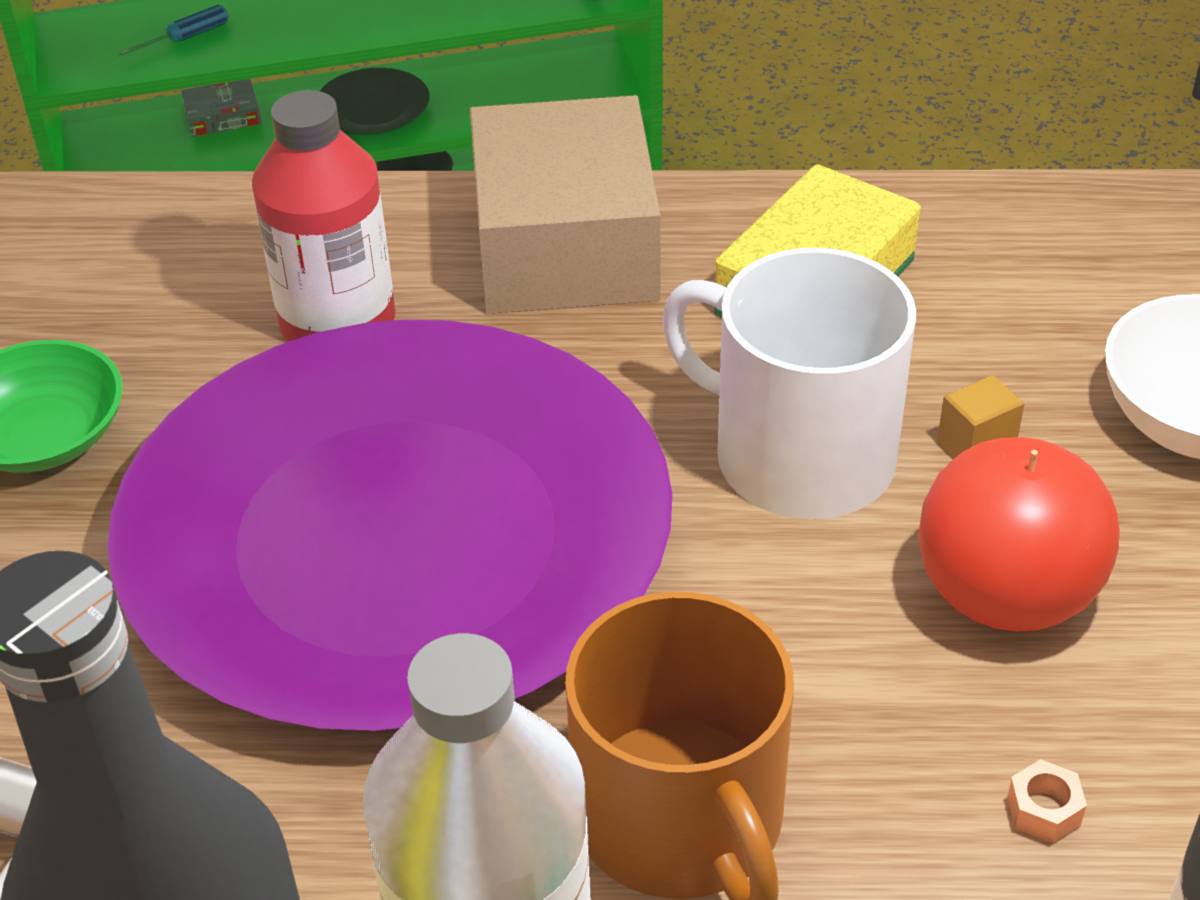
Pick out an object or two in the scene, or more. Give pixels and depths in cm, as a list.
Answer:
- block (978, 415): 83.4 cm
- mug (682, 712): 74.5 cm

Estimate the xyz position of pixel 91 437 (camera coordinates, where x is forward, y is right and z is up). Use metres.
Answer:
(0.848, -0.233, 0.006)

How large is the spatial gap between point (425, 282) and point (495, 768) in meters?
0.459

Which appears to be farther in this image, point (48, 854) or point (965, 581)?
point (965, 581)

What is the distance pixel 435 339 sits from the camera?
897 millimetres

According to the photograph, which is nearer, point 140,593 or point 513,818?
point 513,818

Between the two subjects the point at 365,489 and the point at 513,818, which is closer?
the point at 513,818

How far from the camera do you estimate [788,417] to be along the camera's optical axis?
0.793 m

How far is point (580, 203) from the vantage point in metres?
0.912

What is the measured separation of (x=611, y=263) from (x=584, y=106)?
3.96 inches

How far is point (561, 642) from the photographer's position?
76.4 cm

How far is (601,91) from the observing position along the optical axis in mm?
2287

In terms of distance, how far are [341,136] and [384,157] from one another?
137.4cm

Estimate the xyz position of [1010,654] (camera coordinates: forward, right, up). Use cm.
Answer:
(77.6, 17.2, -8.6)

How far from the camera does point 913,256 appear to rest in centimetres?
95.9

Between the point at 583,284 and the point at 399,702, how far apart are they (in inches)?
10.74

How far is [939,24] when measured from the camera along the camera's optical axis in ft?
8.734

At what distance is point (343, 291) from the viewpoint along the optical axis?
2.934 feet
